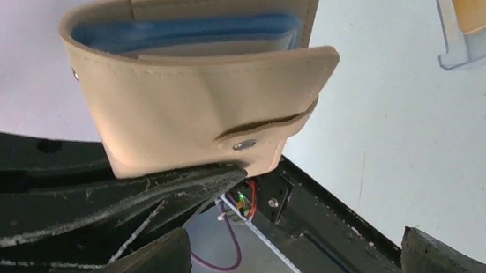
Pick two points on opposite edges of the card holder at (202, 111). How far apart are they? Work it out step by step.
Real size: about 7.7 cm
Edges: (84, 94), (331, 73)
Size in pixels = sqrt((331 - 84)^2 + (94 - 73)^2) = 248 px
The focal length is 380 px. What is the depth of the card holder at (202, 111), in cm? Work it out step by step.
Depth = focal length * real size / size in pixels = 380 * 7.7 / 248 = 11.8 cm
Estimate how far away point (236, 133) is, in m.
0.14
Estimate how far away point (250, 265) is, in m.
0.64
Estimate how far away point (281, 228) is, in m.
0.56
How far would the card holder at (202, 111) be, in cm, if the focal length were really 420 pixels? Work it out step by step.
Depth = focal length * real size / size in pixels = 420 * 7.7 / 248 = 13.0 cm
